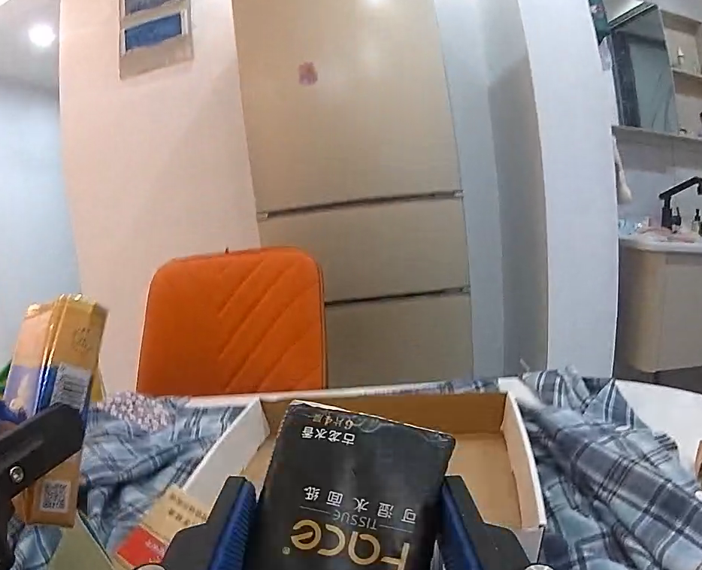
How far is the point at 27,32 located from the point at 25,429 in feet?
9.94

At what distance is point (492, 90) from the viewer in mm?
1500

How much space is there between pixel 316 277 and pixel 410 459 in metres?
0.51

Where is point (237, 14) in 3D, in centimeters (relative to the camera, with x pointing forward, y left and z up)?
(106.3, 29.1, 74.0)

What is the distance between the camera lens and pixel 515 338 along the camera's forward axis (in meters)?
1.57

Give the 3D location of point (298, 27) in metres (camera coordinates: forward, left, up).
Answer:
(1.067, 0.129, 0.679)

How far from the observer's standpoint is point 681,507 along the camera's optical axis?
21.5cm

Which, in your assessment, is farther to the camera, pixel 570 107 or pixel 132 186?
pixel 132 186

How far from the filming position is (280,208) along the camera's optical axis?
3.761 ft

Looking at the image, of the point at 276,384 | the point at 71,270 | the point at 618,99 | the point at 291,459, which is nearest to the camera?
the point at 291,459

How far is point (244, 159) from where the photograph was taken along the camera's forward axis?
161.5 centimetres

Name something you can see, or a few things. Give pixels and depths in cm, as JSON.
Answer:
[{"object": "black soft tissue pack", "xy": [352, 538], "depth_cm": 9.4}, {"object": "tall beige fridge", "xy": [352, 116], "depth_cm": 110.4}]

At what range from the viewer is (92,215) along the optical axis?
5.464 feet

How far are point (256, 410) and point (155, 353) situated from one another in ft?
1.25

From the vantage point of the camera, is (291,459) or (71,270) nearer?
(291,459)

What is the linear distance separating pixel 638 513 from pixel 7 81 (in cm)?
385.1

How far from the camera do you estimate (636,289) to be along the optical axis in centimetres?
127.0

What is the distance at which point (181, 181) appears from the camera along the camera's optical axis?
1.64 m
